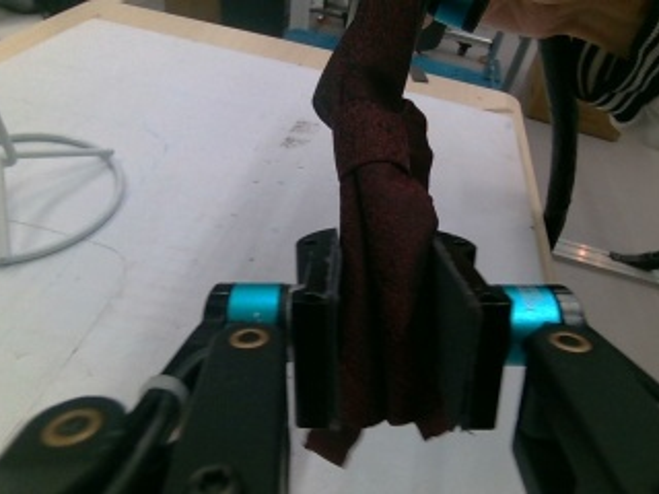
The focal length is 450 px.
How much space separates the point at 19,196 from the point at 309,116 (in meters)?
0.246

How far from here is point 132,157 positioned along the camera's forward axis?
35.0 centimetres

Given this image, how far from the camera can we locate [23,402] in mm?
210

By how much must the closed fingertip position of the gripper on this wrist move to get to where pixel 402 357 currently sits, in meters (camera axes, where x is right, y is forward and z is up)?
(0.002, -0.027, -0.014)

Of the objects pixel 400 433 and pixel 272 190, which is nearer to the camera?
pixel 400 433

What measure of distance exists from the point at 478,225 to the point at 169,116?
0.919 ft

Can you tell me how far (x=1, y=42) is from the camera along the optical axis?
0.448m

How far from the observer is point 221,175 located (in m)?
0.348

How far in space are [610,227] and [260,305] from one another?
1451mm

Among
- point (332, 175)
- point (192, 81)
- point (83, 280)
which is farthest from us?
point (192, 81)

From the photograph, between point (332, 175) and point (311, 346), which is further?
point (332, 175)

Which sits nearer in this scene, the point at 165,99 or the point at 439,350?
the point at 439,350

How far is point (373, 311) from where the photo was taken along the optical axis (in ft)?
0.297

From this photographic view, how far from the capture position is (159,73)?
17.66 inches

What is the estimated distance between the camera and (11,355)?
226 millimetres

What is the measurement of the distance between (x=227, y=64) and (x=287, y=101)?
94mm

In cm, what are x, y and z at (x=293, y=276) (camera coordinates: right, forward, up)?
(-2.3, 28.6, -1.9)

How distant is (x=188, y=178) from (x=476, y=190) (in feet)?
0.780

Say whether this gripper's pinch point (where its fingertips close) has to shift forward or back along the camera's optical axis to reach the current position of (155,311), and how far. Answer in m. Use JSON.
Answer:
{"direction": "forward", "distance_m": 0.141}

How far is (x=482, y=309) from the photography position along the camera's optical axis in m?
0.069

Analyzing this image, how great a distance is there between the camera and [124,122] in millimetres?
381

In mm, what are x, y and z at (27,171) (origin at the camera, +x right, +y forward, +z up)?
(-216, 323, 54)

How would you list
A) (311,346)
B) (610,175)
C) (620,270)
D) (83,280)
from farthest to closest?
(610,175), (620,270), (83,280), (311,346)

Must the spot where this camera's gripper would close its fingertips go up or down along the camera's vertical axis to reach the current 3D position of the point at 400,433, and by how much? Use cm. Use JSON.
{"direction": "down", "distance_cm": 8.6}

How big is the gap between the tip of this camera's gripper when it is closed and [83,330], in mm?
195

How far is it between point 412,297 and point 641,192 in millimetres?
1694

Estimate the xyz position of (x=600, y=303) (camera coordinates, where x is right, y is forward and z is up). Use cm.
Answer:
(65.2, 105.7, -13.6)
